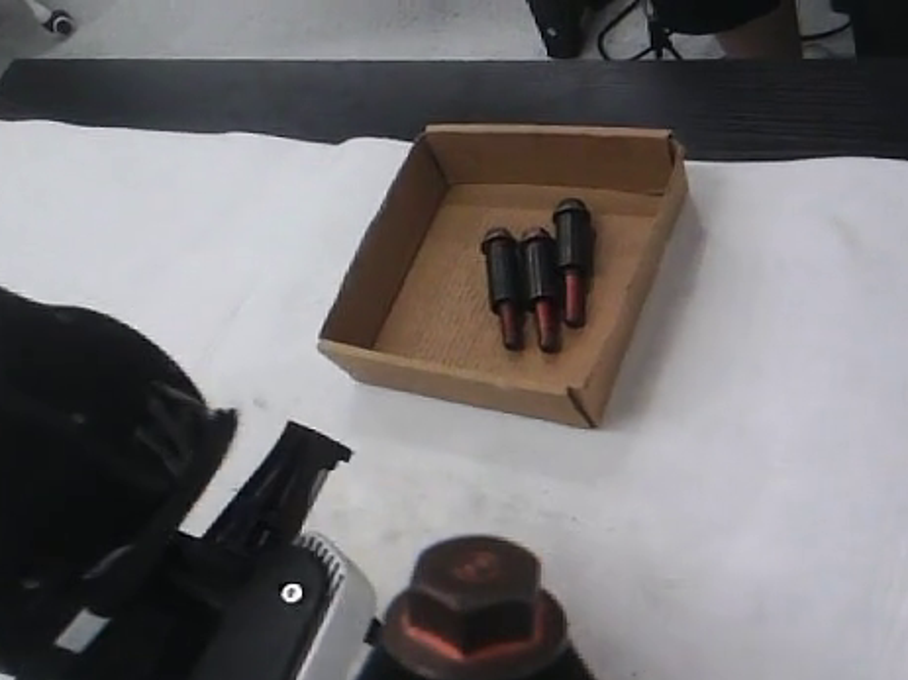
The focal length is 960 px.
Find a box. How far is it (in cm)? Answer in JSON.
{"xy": [463, 379], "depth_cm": 46.9}
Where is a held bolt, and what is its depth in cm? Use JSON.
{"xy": [477, 610], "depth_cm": 10.1}
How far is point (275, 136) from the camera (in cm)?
67.9
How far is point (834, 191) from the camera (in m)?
0.481
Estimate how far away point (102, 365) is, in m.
0.247
